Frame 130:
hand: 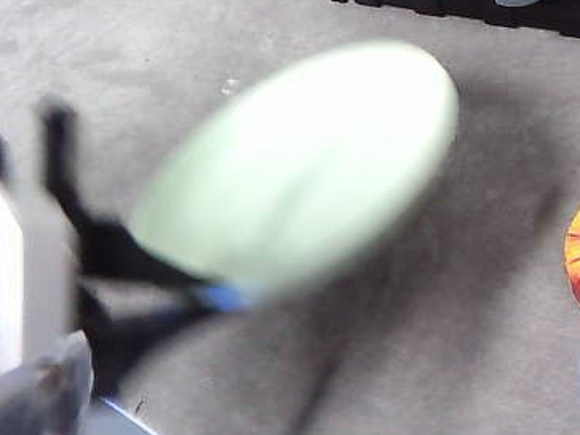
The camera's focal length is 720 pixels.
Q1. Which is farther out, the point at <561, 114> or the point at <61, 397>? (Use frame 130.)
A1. the point at <561, 114>

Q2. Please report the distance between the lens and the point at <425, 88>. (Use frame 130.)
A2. 37.8 centimeters

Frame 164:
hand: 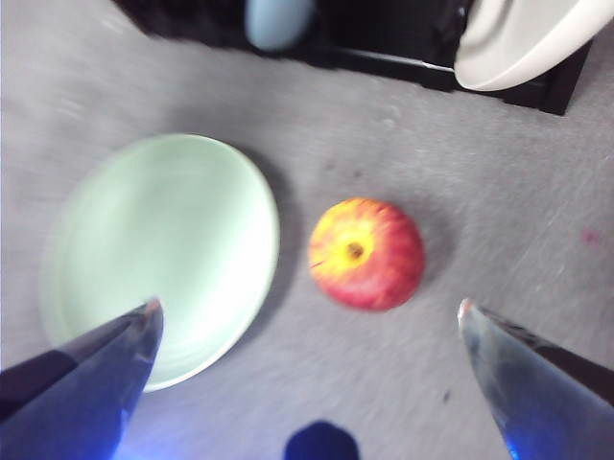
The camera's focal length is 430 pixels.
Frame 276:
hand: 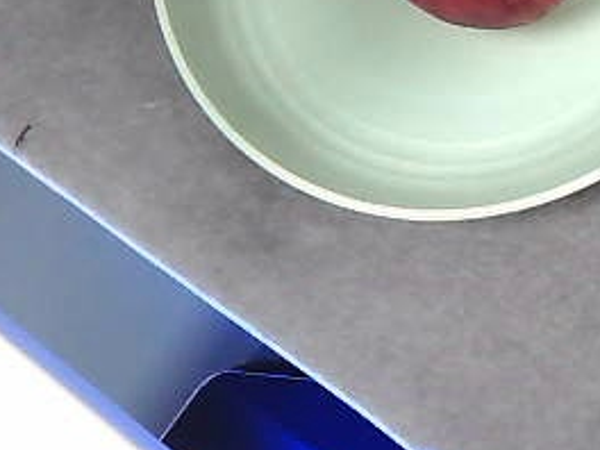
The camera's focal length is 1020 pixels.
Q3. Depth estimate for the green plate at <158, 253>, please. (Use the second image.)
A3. 36.1 centimeters

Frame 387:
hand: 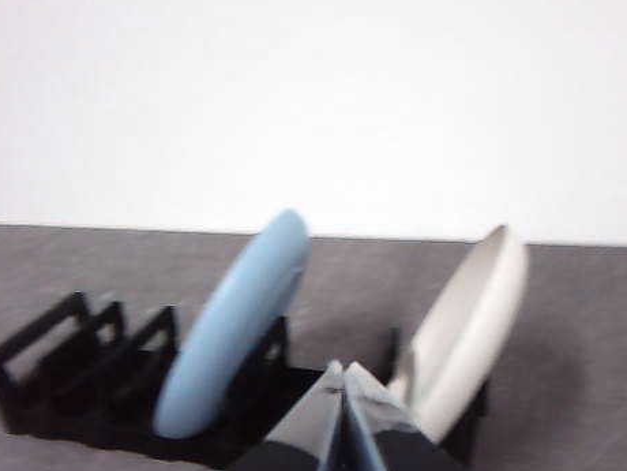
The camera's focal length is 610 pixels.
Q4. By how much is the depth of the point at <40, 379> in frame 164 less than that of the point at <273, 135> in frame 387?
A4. 74.5 centimeters

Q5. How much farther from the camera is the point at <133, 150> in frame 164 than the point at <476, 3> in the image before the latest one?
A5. 8.9 centimeters

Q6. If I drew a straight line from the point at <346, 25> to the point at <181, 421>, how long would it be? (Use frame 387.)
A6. 50.6 centimeters

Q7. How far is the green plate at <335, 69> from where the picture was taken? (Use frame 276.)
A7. 34.2 centimeters

